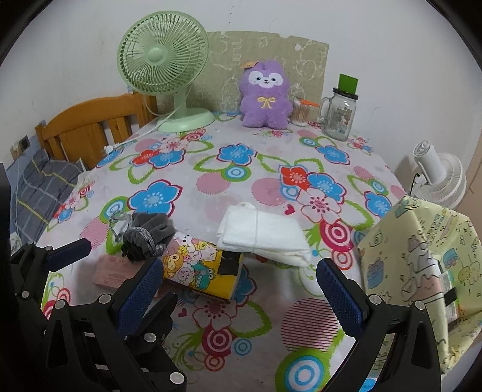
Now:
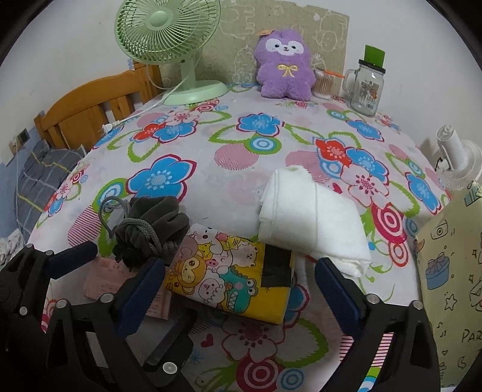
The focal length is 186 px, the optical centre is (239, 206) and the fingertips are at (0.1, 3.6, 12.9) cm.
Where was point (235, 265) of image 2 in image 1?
[202, 259]
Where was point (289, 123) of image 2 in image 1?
[261, 152]
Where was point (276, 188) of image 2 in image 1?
[228, 215]
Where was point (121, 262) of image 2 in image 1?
[126, 257]
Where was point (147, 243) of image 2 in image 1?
[145, 243]
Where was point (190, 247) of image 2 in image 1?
[174, 247]
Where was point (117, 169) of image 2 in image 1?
[119, 189]
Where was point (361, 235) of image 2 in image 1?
[302, 245]
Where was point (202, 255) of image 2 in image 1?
[181, 253]
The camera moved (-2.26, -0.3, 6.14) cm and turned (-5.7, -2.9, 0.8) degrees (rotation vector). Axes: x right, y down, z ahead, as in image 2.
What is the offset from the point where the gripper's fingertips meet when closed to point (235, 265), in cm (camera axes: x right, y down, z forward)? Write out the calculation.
In image 1: (202, 259)
Lens distortion: small
Corrected for the turn = (202, 259) rotated by (5.7, 2.9, -0.8) degrees = (213, 240)
Shift in y = 240 − 265 = -25 px
Pixels from centre = 240 − 206 = 34 px
Depth = (focal length × move down − pixels from centre × move ahead) ÷ shift = (186 × (-0.3) − 34 × 6.14) ÷ (-25) = (-55.8 − 208.76) ÷ (-25) = -264.56 ÷ (-25) = 10.6 cm
Right of the camera = (x − centre x) × depth ÷ focal length = (235 − 239) × 10.6 ÷ 186 = -0.2 cm
Down from the camera = (y − centre y) × depth ÷ focal length = (265 − 206) × 10.6 ÷ 186 = 3.4 cm
From the fingertips = (right, down, depth) − fingertips = (-0.2, 3.4, 10.6) − (0.1, 3.6, 12.9) = (-0.3, -0.2, -2.3) cm
Between the fingers? yes
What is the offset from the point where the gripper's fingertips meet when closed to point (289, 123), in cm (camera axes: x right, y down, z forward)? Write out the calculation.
In image 1: (261, 152)
Lens distortion: too large to triangulate
Depth ≈ 27.6 cm
Right of the camera ≈ 8.2 cm
Down from the camera ≈ -13.7 cm
From the fingertips = (right, down, depth) − fingertips = (8.2, -13.7, 27.6) − (0.1, 3.6, 12.9) = (8.1, -17.3, 14.7) cm
Between the fingers? no
